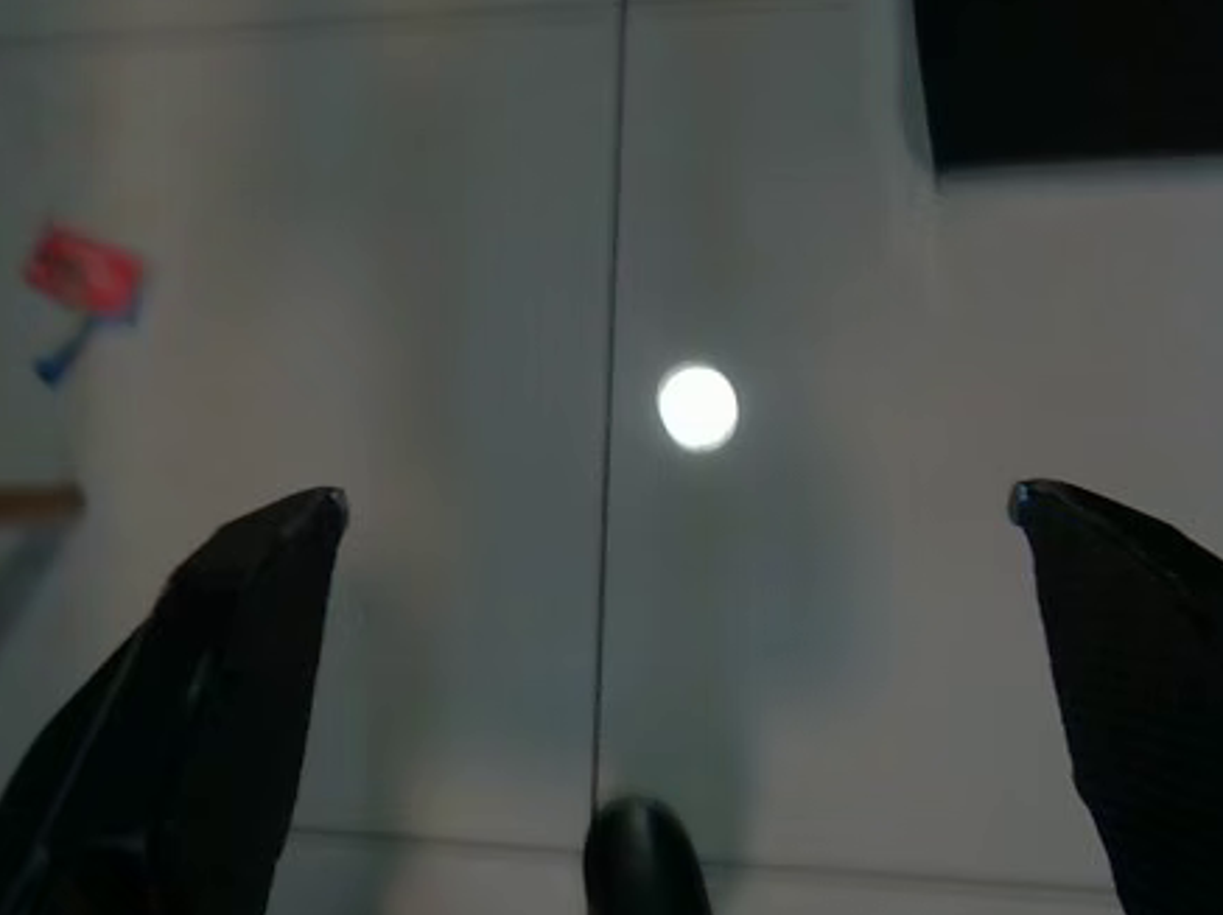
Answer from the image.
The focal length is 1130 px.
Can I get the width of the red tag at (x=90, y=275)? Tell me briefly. Close to 5.3 centimetres.
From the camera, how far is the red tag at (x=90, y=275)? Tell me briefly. Estimated at 82.1 centimetres.
